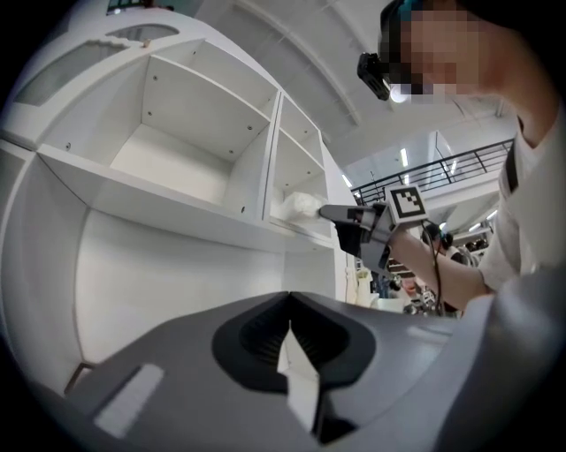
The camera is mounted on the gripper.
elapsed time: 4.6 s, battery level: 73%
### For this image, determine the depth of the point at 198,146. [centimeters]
39.2

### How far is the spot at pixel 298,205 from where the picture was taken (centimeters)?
26.2

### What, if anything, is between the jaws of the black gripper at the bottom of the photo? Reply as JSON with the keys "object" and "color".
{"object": "thin strip of material", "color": "white"}

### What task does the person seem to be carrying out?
The person seems to be wiping the shelf with a white cloth-like item held in a gripper.

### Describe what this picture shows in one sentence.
A fisheye view from a gripper shows a white shelving unit with open compartments and, on the right, a person wearing head-mounted gear who reaches toward it with another gripper device.

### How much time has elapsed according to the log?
The elapsed time is 4.6 s.

